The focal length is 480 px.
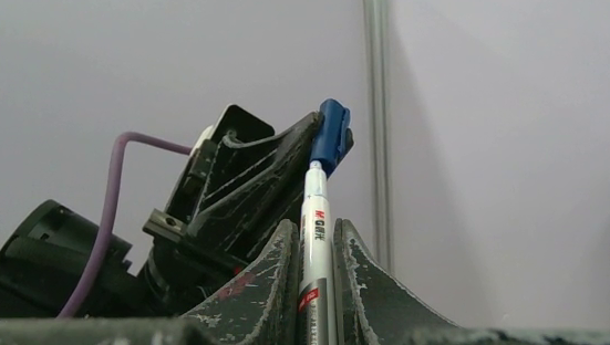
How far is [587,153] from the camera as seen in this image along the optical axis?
0.668 meters

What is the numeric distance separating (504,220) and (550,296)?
0.137 m

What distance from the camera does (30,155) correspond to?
62.6 cm

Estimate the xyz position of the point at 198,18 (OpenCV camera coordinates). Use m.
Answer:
(-0.165, -0.242, 0.753)

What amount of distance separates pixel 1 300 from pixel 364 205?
737 millimetres

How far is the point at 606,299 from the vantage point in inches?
25.97

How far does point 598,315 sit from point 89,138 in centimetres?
76.4

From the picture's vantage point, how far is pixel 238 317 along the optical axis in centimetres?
7.7

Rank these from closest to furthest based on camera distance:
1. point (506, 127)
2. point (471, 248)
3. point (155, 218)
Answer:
1. point (155, 218)
2. point (506, 127)
3. point (471, 248)

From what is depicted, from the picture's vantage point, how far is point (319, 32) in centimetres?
88.6

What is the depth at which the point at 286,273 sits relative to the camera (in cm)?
10.3

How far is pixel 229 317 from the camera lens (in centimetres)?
7.8

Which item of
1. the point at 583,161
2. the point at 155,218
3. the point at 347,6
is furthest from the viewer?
the point at 347,6

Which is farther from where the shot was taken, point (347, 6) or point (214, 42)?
point (347, 6)

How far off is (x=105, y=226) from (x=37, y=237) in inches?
1.44

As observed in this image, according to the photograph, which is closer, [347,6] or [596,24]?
[596,24]

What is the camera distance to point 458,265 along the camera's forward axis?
85.4cm

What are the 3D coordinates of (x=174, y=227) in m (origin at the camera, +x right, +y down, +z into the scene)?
(-0.064, 0.027, 0.242)

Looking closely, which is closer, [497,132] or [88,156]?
[88,156]

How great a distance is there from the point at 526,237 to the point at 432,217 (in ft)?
0.604

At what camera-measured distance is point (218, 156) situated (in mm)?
295

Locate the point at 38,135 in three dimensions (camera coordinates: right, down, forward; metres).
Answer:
(-0.342, -0.048, 0.631)

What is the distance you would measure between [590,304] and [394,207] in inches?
15.41
